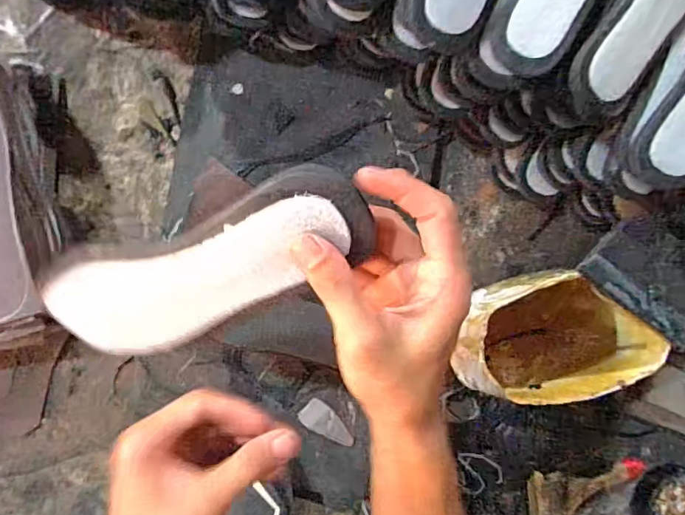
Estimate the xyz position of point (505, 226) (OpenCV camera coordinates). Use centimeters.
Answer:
(19.6, -3.5, 62.8)

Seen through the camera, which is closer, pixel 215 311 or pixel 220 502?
pixel 220 502

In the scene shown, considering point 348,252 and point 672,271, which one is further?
point 672,271

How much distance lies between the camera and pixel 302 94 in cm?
57.8

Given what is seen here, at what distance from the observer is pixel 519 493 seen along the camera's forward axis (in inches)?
24.00

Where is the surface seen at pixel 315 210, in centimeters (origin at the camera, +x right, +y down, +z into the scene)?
(-1.4, -2.2, 25.0)

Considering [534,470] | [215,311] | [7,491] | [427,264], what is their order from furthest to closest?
[534,470], [7,491], [215,311], [427,264]

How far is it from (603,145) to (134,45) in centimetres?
49.9

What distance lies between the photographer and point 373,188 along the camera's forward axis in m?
0.251

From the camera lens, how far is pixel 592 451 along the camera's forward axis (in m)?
0.622

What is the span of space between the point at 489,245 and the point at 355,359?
416mm

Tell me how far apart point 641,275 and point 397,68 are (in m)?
0.330

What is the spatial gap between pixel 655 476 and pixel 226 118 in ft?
2.223

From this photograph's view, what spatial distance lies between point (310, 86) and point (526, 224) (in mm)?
304

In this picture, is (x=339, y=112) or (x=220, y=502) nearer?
(x=220, y=502)

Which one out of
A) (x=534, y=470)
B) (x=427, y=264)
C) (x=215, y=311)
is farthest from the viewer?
(x=534, y=470)

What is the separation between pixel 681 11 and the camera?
0.466 meters

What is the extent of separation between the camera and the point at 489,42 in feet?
1.462

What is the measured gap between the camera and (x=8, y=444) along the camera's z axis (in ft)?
1.617

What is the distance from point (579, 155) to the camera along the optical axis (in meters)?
0.539

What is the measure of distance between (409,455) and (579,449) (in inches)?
17.38

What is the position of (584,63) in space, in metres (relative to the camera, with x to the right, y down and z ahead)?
(0.203, -0.161, 0.448)

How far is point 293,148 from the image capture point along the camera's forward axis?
1.892 ft
